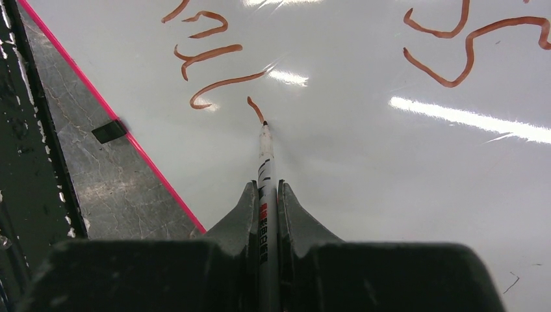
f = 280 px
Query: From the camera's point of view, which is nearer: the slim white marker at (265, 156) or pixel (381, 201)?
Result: The slim white marker at (265, 156)
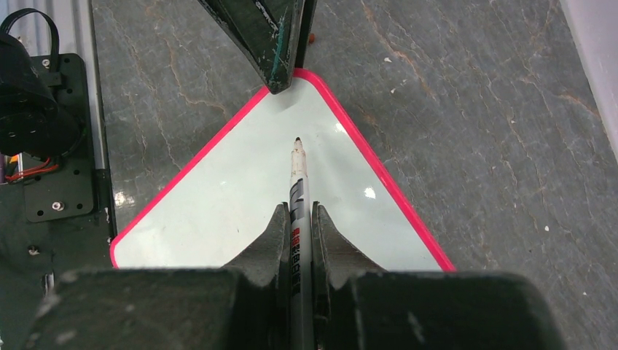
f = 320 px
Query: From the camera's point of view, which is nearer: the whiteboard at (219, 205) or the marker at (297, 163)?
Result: The marker
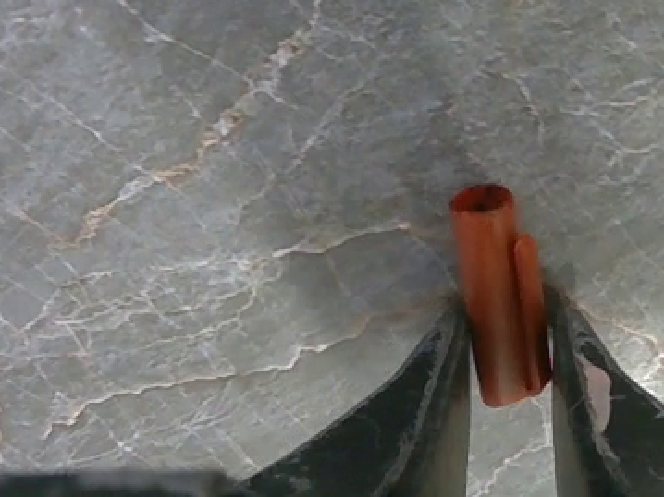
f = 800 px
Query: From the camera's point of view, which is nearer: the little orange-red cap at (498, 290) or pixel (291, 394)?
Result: The little orange-red cap at (498, 290)
